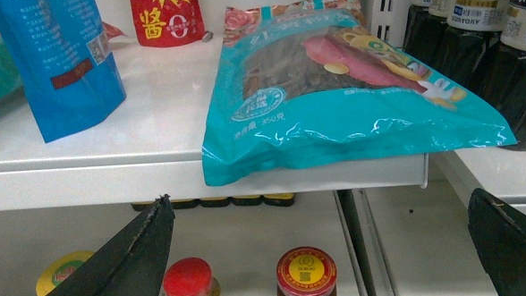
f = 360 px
[request] How far off is the teal snack bag at (342, 91) from the hand's fingertips?
[1] 167 mm
[2] 315 mm
[3] 88 mm
[reply] 1
